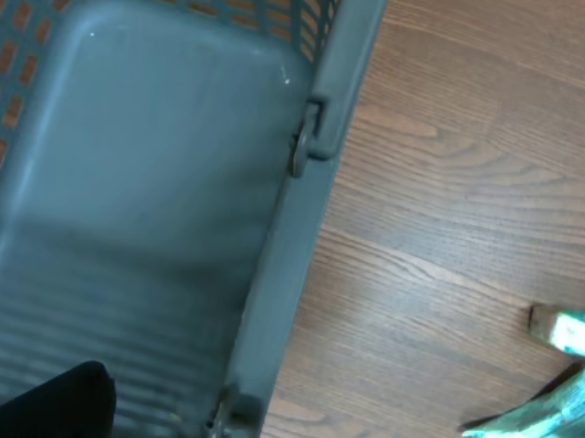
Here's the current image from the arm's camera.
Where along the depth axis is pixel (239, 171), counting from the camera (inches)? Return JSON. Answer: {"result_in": 16.4}
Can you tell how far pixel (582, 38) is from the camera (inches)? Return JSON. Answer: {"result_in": 16.9}
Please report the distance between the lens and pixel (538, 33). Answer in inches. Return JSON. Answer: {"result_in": 17.0}
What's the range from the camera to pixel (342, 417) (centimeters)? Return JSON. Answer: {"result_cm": 42.0}
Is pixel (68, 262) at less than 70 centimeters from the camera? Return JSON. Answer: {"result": true}
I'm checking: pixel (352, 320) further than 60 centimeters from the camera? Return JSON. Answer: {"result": false}
